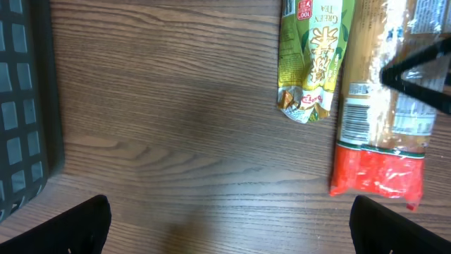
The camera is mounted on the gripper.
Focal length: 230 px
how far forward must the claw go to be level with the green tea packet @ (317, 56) 13.0 cm.
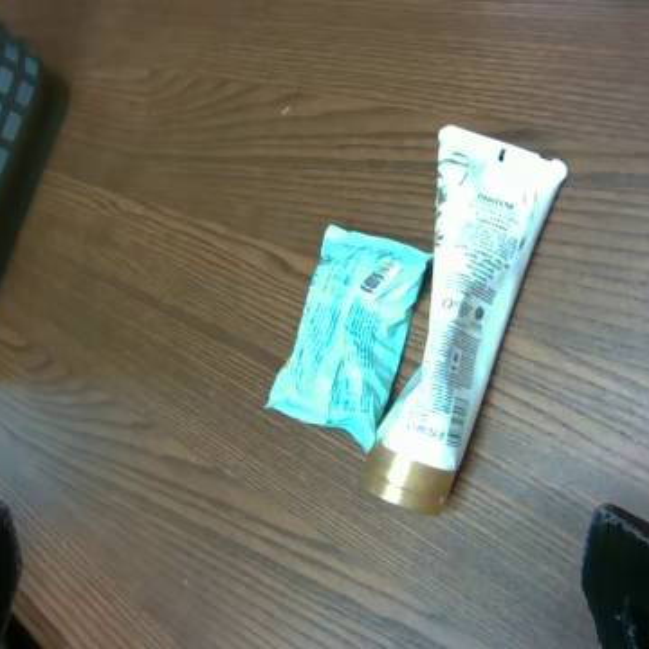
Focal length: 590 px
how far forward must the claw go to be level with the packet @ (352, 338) 24.4 cm.
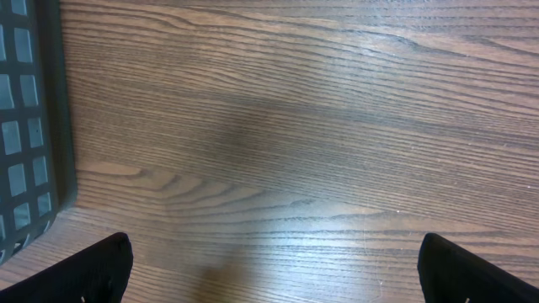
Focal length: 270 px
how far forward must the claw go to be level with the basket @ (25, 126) 15.2 cm.
